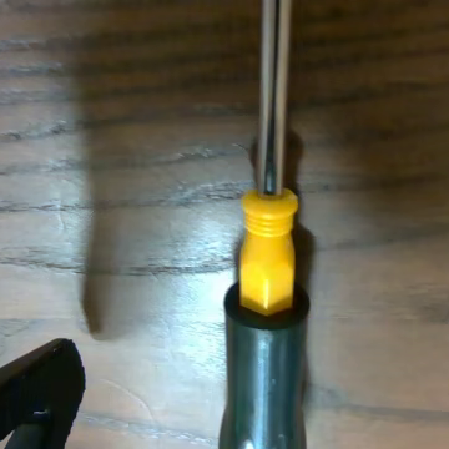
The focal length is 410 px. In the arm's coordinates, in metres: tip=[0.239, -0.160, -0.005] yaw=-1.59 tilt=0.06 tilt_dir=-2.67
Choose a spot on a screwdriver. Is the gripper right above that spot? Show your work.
Screwdriver: pixel (266, 303)
Where the gripper would land: (263, 371)
Gap right in the picture ≈ 0.001 m
Gap up in the picture ≈ 0.023 m
Picture right, in the arm's axes = (cos(yaw), sin(yaw)) = (cos(-1.59), sin(-1.59)) = (-0.019, -1.000)
Picture up, in the arm's axes = (-sin(yaw), cos(yaw)) = (1.000, -0.019)
Move = gap right · picture right + gap up · picture up = 0.001 · (-0.019, -1.000) + 0.023 · (1.000, -0.019) = (0.023, -0.001) m
Goal = tip + move = (0.239, -0.160) + (0.023, -0.001) = (0.262, -0.161) m
Distance to move = √(0.023² + (-0.001)²) = 0.023 m
Lined up (within 0.02 m)? 0.023 ≥ 0.02, so no
